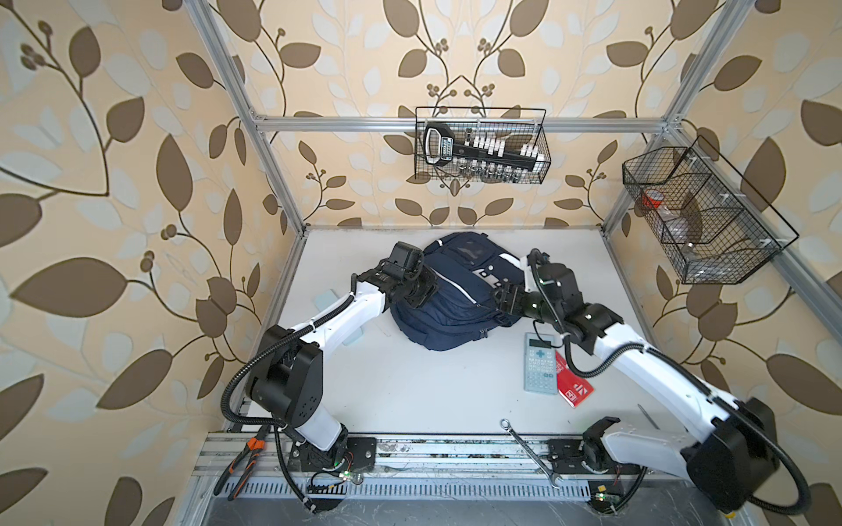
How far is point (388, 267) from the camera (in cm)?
68.5
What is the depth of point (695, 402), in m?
0.430
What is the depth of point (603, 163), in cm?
105.1
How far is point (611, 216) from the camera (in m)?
1.200
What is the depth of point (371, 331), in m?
0.961
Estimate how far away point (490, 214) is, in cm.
122.9
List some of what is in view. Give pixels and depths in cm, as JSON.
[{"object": "orange handled pliers", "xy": [248, 467], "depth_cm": 72.4}, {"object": "silver combination wrench", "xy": [505, 424], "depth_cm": 80.0}, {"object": "black socket set holder", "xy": [440, 146], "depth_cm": 87.6}]
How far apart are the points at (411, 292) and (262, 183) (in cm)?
68.3
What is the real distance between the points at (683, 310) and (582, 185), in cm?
49.2
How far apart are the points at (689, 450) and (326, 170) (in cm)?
111.8
